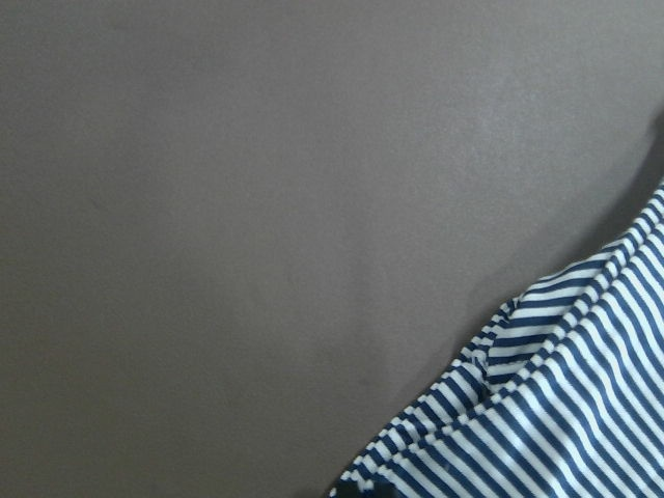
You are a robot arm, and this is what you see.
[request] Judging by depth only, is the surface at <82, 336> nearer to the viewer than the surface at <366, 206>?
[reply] Yes.
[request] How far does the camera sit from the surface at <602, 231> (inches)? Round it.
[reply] Looking through the camera, the surface at <602, 231> is about 8 in away.
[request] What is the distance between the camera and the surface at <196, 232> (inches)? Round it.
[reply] The photo places the surface at <196, 232> at a depth of 7 in.
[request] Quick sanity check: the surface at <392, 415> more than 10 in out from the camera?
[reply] No.
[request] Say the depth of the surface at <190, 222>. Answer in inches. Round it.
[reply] The surface at <190, 222> appears at a camera distance of 7 in.
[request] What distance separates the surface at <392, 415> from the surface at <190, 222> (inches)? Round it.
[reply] The distance of the surface at <392, 415> from the surface at <190, 222> is about 4 in.
